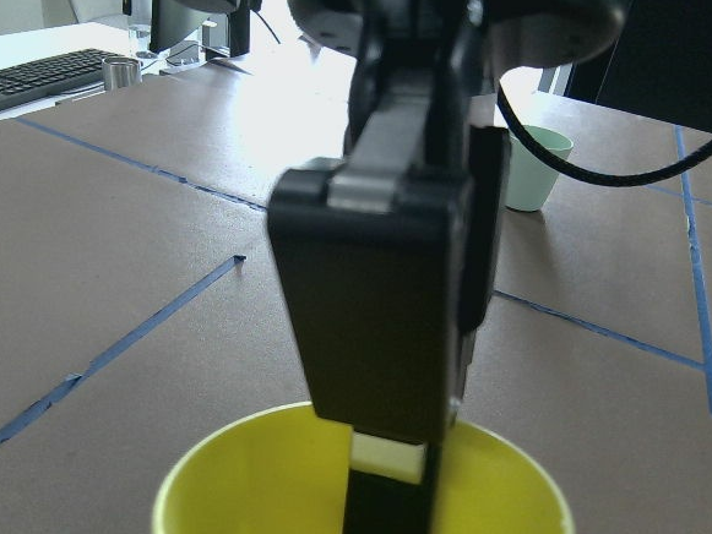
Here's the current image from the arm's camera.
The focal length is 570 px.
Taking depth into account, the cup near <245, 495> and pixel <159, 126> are sixty-seven centimetres apart.
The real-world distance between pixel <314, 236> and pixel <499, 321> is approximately forty centimetres.
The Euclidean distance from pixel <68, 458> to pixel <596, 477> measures thirty-one centimetres.
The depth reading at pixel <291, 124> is eighty-two centimetres.
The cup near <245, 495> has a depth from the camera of fifteen centimetres.
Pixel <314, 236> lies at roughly eleven centimetres from the camera.
